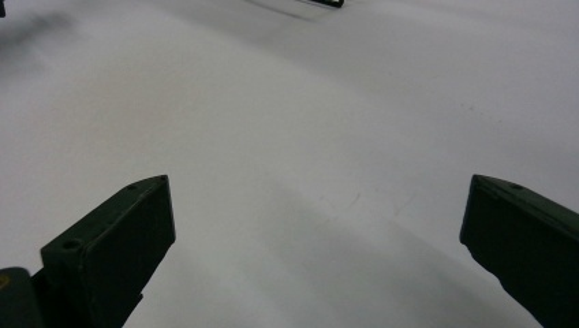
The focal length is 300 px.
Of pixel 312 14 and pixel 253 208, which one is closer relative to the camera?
pixel 253 208

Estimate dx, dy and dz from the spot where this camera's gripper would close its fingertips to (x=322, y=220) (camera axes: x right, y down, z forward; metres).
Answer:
(0.007, 0.018, 0.026)

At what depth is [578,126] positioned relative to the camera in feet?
0.46

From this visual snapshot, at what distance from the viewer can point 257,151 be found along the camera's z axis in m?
0.17

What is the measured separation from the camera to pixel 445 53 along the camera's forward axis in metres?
0.19

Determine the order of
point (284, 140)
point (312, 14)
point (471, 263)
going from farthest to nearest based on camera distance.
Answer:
point (312, 14) > point (284, 140) > point (471, 263)

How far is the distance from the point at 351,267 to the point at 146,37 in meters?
0.28

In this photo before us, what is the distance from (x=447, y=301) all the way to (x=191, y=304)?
0.10 m

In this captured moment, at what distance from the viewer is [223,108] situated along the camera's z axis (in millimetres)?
199

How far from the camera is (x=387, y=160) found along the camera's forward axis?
15.0cm

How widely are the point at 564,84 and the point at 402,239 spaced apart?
126mm

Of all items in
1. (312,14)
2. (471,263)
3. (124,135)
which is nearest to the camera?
(471,263)

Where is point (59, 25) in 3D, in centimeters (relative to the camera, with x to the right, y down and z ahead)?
(-27.1, -16.5, 34.8)

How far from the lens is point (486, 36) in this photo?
0.621 ft

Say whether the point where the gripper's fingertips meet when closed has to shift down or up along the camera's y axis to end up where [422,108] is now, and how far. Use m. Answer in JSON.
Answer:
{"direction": "up", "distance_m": 0.040}

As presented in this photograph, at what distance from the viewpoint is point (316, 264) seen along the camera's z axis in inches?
4.99

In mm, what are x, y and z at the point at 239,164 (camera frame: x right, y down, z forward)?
(-28, 0, 168)

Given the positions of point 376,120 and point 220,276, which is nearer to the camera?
point 220,276

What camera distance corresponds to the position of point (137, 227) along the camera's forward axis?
7.3 centimetres

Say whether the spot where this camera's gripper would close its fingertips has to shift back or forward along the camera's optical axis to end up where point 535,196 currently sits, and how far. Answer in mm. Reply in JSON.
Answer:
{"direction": "back", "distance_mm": 40}

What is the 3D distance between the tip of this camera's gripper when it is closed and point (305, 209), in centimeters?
3.3

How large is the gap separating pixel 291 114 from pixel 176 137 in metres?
0.08

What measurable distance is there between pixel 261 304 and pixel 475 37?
20.5 cm

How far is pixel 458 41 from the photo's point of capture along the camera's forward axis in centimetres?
19.2

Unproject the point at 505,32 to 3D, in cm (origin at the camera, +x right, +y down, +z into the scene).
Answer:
(13.9, -8.5, 18.8)

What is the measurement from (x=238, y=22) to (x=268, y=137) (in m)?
0.15

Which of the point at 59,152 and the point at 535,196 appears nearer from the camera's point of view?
the point at 535,196
